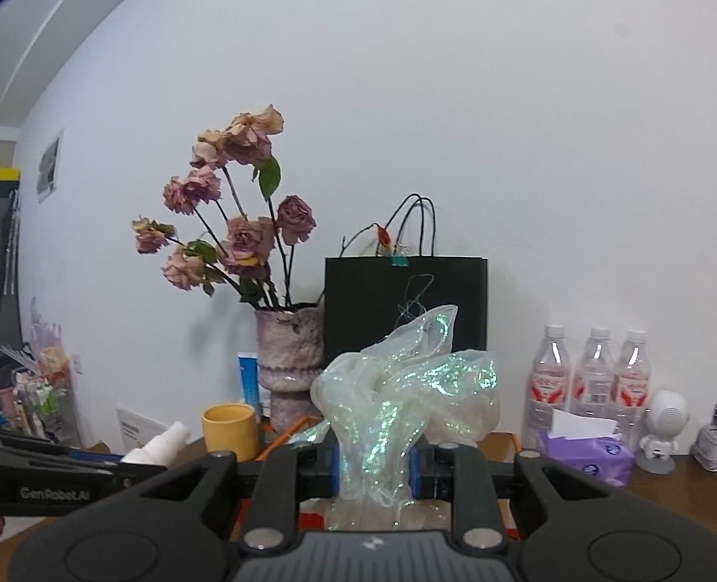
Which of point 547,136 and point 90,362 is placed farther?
point 90,362

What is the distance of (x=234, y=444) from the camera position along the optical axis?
0.552m

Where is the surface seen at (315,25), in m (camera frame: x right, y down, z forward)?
(-0.107, -0.637, 0.717)

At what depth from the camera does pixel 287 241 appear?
0.576 m

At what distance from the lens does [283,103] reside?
2.497ft

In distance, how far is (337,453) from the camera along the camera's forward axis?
0.318 ft

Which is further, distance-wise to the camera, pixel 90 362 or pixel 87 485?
pixel 90 362

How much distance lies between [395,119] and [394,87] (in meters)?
0.072

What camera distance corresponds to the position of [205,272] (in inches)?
24.29

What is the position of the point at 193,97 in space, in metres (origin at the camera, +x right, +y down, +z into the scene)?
(-0.468, -0.566, 0.887)

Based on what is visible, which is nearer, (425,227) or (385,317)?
(385,317)

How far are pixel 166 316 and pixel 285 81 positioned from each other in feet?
2.307

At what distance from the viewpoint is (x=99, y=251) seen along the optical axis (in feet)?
3.733

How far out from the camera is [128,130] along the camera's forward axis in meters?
1.037

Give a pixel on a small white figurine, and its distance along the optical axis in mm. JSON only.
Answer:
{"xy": [663, 430], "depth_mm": 418}

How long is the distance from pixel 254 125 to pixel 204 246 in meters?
0.312

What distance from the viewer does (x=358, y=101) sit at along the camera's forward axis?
687mm

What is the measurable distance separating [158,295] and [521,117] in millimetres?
1010
